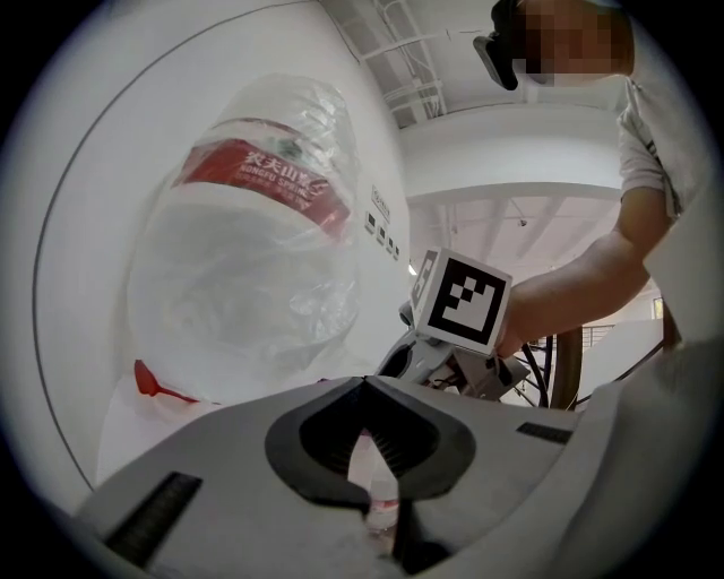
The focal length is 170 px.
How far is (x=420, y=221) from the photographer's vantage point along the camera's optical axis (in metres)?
3.815

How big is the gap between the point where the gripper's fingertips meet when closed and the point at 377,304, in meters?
0.803

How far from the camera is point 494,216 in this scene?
10.207 ft

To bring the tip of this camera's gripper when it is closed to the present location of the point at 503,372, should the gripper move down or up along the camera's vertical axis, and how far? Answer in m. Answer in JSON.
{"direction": "down", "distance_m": 0.035}

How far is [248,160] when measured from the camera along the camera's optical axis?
0.383ft

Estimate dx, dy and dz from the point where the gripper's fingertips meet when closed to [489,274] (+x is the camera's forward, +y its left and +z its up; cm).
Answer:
(0.2, -8.8, 6.5)

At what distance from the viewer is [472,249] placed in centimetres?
477.1

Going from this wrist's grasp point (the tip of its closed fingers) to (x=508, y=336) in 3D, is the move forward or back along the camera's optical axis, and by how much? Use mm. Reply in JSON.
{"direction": "forward", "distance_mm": 24}

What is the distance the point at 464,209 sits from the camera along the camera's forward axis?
3154 millimetres

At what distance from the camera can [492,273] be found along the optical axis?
0.365 feet

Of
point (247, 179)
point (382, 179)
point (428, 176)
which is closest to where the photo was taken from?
point (247, 179)

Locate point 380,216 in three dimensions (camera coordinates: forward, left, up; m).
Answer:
(0.971, -0.111, 0.439)

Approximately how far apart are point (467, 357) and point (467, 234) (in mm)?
4994

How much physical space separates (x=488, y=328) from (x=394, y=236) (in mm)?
1139

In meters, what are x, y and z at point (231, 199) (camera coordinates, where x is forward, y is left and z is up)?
(0.109, 0.106, 0.073)

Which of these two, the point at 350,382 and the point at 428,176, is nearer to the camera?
the point at 350,382

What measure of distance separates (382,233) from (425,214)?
3160 mm

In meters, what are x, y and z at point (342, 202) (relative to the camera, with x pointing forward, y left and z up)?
(0.214, 0.027, 0.117)

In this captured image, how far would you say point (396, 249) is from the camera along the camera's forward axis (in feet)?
3.948

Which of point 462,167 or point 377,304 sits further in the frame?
point 462,167

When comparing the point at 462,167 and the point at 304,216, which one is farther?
the point at 462,167

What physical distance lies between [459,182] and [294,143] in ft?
5.816

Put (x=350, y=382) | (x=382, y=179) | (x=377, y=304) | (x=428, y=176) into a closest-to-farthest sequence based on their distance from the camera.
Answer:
(x=350, y=382)
(x=377, y=304)
(x=382, y=179)
(x=428, y=176)

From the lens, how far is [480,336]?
0.114m

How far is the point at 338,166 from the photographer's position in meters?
0.205

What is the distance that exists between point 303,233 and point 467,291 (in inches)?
6.27

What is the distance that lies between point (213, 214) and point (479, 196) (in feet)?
6.485
